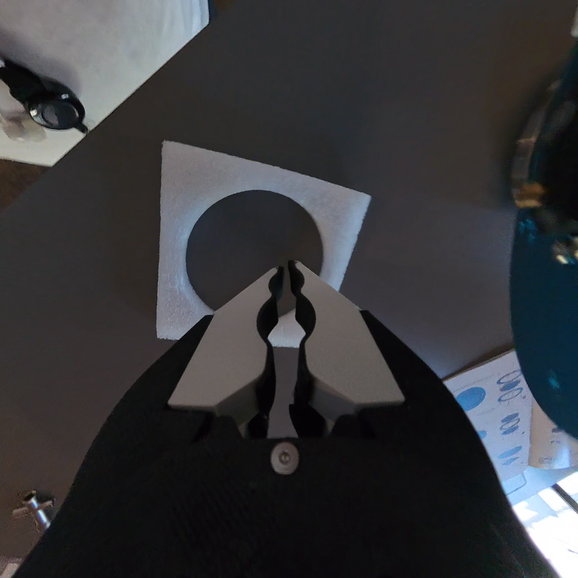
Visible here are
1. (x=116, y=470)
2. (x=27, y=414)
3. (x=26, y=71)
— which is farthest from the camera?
(x=27, y=414)

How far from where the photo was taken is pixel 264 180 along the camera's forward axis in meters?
0.136

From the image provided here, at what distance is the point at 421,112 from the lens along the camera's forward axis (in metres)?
0.144

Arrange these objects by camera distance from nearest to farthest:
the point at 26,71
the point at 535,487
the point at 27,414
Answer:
the point at 26,71, the point at 27,414, the point at 535,487

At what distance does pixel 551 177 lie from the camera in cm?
6.1

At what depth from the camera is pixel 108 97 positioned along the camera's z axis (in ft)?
0.520

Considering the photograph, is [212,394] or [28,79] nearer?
[212,394]

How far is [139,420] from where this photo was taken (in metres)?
0.061

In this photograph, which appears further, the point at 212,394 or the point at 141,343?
the point at 141,343

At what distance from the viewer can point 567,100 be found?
0.205ft

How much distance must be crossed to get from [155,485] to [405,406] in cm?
5.9

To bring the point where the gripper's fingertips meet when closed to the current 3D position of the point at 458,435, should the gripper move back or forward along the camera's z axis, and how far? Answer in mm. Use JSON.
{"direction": "back", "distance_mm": 96}

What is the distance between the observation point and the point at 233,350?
0.262 ft

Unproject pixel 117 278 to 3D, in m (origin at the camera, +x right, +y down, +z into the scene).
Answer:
(-0.108, -0.007, 0.152)

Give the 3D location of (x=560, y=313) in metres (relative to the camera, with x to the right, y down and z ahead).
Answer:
(0.075, 0.007, 0.067)

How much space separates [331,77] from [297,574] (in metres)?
0.183

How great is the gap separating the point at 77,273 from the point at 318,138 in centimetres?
16.5

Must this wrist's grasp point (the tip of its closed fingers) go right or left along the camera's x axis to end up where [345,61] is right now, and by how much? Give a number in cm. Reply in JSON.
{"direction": "right", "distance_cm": 3.1}

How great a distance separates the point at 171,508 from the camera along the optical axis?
0.043m

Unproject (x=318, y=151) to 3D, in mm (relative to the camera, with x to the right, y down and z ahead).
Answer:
(17, -81, 144)

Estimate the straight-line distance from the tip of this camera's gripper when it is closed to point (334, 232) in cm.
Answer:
3.8

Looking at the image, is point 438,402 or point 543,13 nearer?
point 438,402

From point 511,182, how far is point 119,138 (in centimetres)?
24.8

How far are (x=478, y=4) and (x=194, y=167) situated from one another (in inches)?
6.77

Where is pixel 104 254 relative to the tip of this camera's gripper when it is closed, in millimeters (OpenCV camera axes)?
(-109, -8, -8)

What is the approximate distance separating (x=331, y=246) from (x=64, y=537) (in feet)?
0.503

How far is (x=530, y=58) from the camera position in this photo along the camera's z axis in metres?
0.142
